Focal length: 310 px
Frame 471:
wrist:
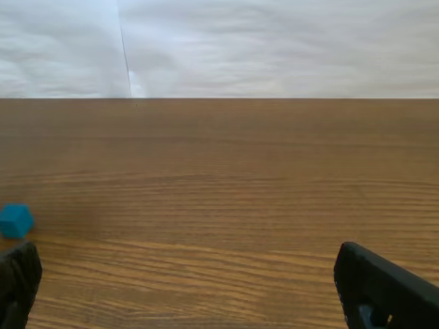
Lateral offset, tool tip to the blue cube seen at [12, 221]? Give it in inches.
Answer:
left: 7.5
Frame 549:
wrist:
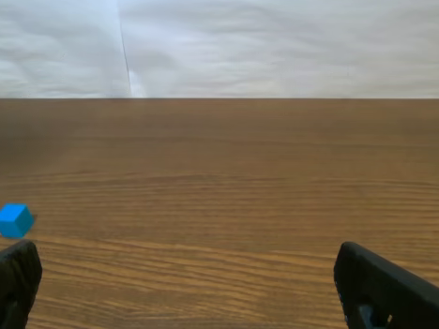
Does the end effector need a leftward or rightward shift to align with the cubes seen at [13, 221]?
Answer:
left
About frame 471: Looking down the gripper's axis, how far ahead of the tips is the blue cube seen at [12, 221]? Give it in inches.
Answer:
7.3
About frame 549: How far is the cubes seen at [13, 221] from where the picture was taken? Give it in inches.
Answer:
13.0
